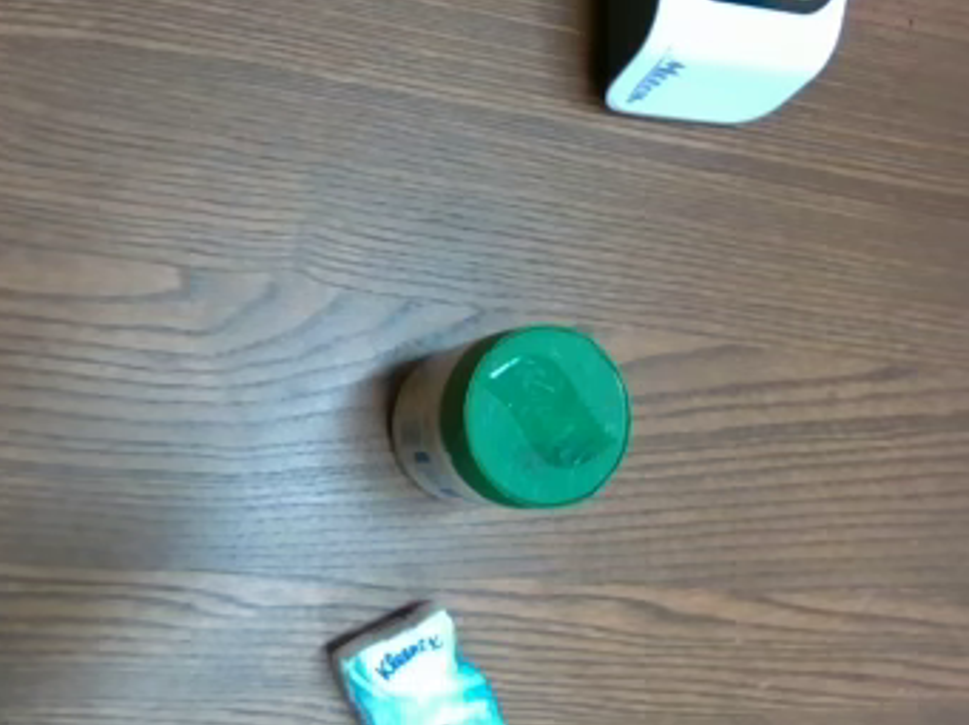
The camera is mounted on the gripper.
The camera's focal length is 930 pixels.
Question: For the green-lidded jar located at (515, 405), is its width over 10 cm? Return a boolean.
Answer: False

